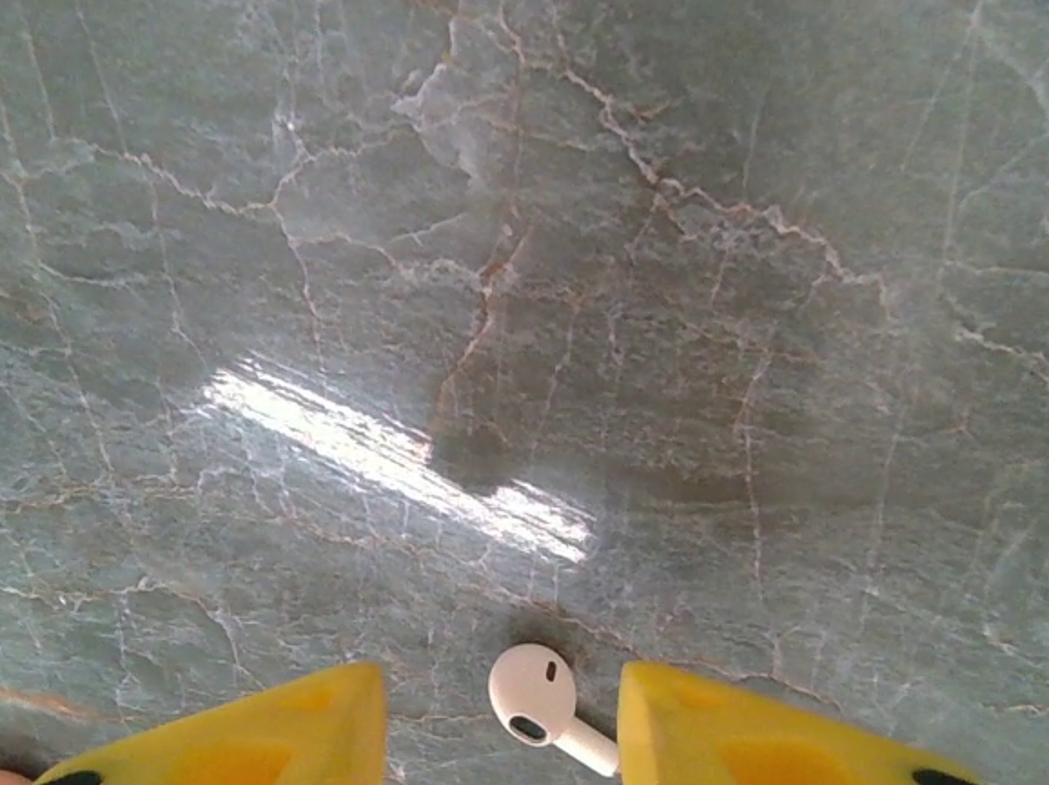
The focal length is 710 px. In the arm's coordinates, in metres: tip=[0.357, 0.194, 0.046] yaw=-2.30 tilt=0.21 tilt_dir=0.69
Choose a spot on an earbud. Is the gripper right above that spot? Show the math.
Earbud: pixel (530, 680)
Going straight down, the gripper lands at: (535, 575)
Gap right in the picture ≈ 0.000 m
Gap up in the picture ≈ -0.017 m
Picture right, in the arm's axes = (cos(yaw), sin(yaw)) = (cos(-2.30), sin(-2.30)) = (-0.666, -0.746)
Picture up, in the arm's axes = (-sin(yaw), cos(yaw)) = (0.746, -0.666)
Move = gap right * picture right + gap up * picture up = 0.000 * (-0.666, -0.746) + (-0.017) * (0.746, -0.666) = (-0.013, 0.011) m
Goal = tip + move = (0.357, 0.194) + (-0.013, 0.011) = (0.344, 0.205) m
Length of the move = sqrt((-0.013)^2 + 0.011^2) = 0.017 m
Lined up (within 0.02 m)? 0.017 < 0.02, so yes
